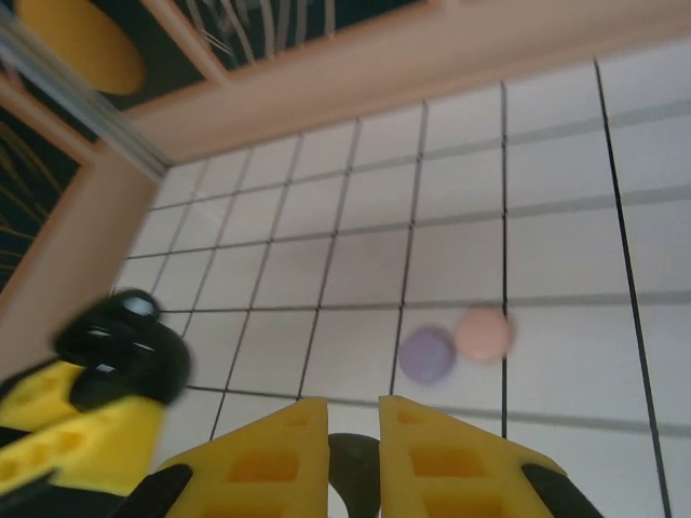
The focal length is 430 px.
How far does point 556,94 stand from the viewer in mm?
482

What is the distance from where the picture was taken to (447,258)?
43.9 cm

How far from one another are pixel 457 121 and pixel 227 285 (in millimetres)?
364

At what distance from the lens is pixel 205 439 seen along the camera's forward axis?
0.459 meters

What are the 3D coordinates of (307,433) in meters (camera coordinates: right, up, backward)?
(-0.007, -0.029, -0.074)

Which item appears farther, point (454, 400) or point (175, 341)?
point (454, 400)

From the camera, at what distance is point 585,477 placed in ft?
0.979

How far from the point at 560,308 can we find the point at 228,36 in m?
0.541

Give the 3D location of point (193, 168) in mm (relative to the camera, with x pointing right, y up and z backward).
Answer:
(-273, 171, -767)

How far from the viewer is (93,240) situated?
0.732 metres

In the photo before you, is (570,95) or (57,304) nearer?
(570,95)

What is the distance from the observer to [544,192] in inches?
16.82

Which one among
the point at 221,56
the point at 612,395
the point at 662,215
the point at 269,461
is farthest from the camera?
the point at 221,56

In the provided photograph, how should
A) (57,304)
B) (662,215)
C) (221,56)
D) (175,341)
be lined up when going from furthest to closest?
(57,304), (221,56), (662,215), (175,341)

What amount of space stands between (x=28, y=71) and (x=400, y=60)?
0.576m

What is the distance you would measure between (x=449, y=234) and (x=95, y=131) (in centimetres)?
66.0

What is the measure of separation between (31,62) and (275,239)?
491mm

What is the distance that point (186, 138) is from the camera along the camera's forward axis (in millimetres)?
786

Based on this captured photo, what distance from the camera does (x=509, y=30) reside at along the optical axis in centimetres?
50.1

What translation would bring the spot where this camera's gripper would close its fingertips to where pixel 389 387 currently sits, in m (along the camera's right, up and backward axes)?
(0.039, -0.082, -0.304)

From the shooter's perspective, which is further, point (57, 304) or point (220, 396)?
point (57, 304)

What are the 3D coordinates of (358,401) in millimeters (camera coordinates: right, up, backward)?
(13, -131, -403)

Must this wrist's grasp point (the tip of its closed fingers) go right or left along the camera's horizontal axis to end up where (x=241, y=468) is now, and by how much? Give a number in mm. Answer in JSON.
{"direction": "left", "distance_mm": 19}

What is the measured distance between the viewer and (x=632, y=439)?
29.8cm

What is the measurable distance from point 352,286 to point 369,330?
6.0cm

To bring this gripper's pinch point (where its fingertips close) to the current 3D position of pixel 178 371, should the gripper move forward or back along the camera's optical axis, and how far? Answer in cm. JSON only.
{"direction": "forward", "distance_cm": 7.6}

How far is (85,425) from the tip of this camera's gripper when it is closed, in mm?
122
